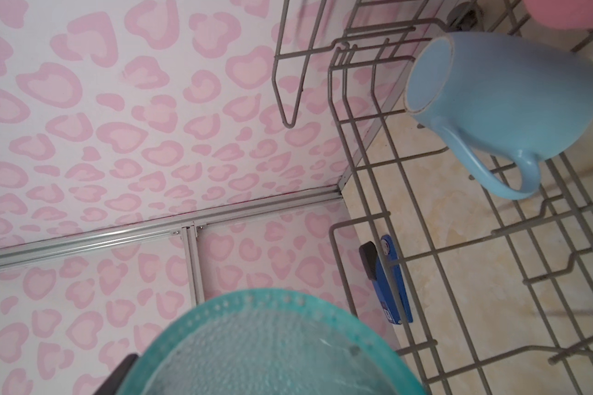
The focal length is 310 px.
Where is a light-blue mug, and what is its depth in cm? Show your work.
Location: (503, 94)
Edge pixels: (432, 40), (566, 147)
Apparent size = sqrt((566 - 432)^2 + (147 - 40)^2) = 171 px
Actual size ≈ 12.0 cm
Depth = focal length * actual size / apparent size = 310 * 12.0 / 171 = 21.8 cm
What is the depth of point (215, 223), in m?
0.787
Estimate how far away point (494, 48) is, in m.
0.211
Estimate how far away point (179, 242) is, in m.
0.761
